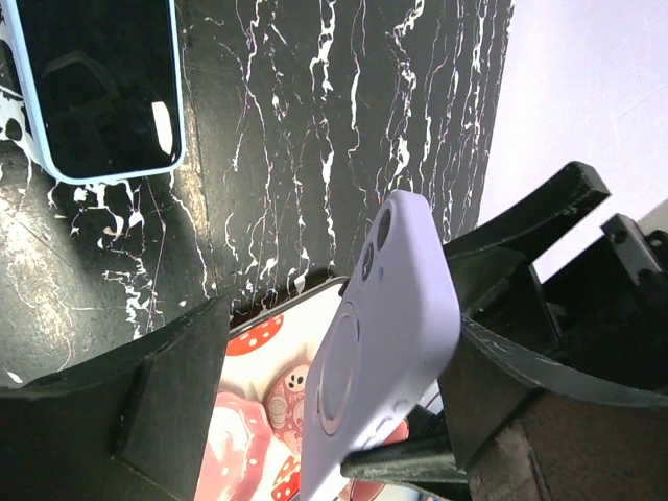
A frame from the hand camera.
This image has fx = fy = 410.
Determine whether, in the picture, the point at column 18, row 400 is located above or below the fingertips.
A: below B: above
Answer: A: below
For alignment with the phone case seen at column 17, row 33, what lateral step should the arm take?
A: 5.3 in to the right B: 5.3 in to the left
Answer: B: 5.3 in to the left
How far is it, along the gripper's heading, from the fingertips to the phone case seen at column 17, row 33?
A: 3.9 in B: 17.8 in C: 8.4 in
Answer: A: 3.9 in
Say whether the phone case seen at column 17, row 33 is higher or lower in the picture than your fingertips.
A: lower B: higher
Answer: B: higher
